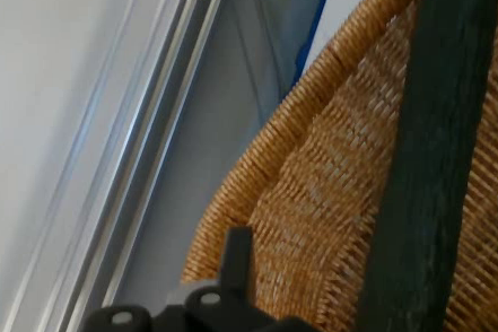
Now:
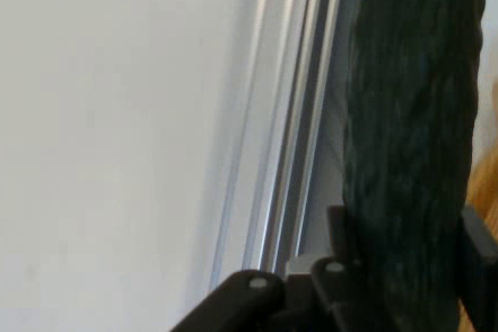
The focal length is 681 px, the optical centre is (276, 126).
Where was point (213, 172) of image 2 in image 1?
out of view
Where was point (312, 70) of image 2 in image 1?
out of view
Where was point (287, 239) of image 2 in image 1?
[178, 82]
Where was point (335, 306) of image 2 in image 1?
on the gripper
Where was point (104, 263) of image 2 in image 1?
out of view
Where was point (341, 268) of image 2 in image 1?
on the gripper
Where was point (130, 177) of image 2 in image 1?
out of view
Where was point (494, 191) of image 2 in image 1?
[401, 6]
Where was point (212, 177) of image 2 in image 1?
[109, 5]
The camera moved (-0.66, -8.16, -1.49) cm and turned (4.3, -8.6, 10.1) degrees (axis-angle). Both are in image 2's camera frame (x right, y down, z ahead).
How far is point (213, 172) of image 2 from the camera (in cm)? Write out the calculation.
Match in image 1: out of view, so can't triangulate
Estimated depth ≈ 58.4 cm
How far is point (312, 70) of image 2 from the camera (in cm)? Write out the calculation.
Match in image 1: out of view, so can't triangulate
Estimated depth ≈ 58.7 cm
